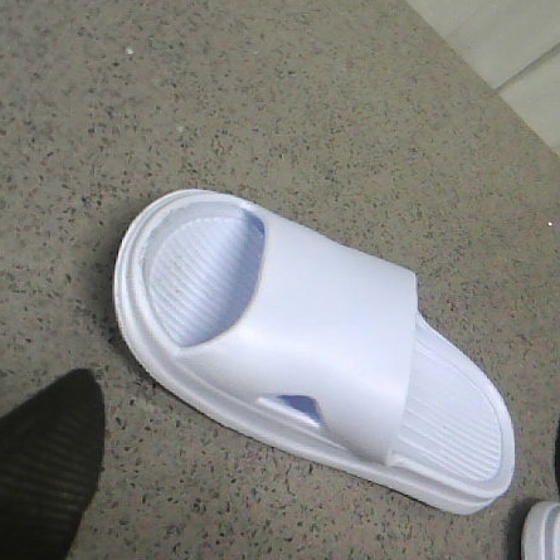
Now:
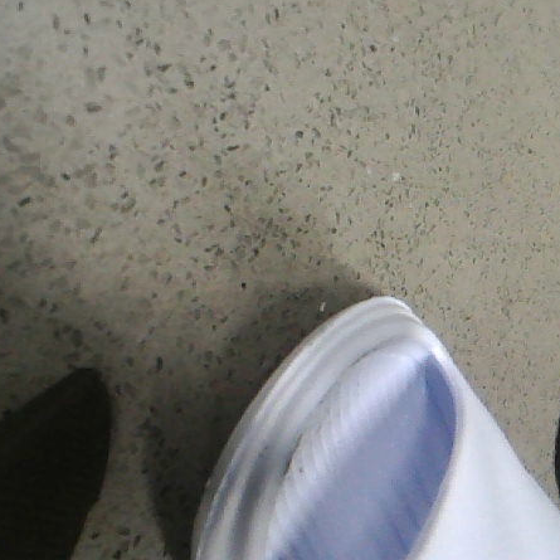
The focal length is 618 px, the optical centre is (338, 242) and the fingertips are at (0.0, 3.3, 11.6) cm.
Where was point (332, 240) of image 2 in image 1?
[152, 180]
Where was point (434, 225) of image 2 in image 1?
[231, 146]
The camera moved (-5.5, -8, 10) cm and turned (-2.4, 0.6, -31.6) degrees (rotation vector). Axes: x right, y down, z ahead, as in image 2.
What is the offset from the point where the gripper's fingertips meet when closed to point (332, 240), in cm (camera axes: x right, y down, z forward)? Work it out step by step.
Match in image 1: (152, 180)
Lens distortion: small
With the camera's turn undone = (152, 180) rotated by (2.4, -0.6, 31.6) degrees = (211, 64)
Parallax in y = 64 - 240 = -176 px
Pixels from centre = 64 - 242 = -178 px
Depth = (focal length * move down - pixels from centre * move ahead) / parallax = (618 * (-8) - (-178) * 10) / (-176) = (-4944 - (-1780)) / (-176) = -3164 / (-176) = 18.0 cm
Right of the camera = (x - centre x) * depth / focal length = (332 - 338) * 18.0 / 618 = -0.2 cm
Down from the camera = (y - centre y) * depth / focal length = (240 - 242) * 18.0 / 618 = -0.1 cm
From the fingertips = (right, down, depth) - fingertips = (-0.2, -0.1, 18.0) - (0.0, 3.3, 11.6) = (-0.2, -3.4, 6.4) cm
Is that point where the fingertips would close? no
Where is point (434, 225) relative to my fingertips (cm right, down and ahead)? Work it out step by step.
Match in image 1: (231, 146)
Lens distortion: small
With the camera's turn undone = (231, 146) rotated by (2.4, -0.6, 31.6) degrees = (298, 76)
Parallax in y = 76 - 225 = -149 px
Pixels from centre = 76 - 242 = -166 px
Depth = (focal length * move down - pixels from centre * move ahead) / parallax = (618 * (-8) - (-166) * 10) / (-149) = (-4944 - (-1660)) / (-149) = -3284 / (-149) = 22.0 cm
Right of the camera = (x - centre x) * depth / focal length = (434 - 338) * 22.0 / 618 = 3.4 cm
Down from the camera = (y - centre y) * depth / focal length = (225 - 242) * 22.0 / 618 = -0.6 cm
From the fingertips = (right, down, depth) - fingertips = (3.4, -0.6, 22.0) - (0.0, 3.3, 11.6) = (3.4, -3.9, 10.4) cm
Is that point where the fingertips would close? no
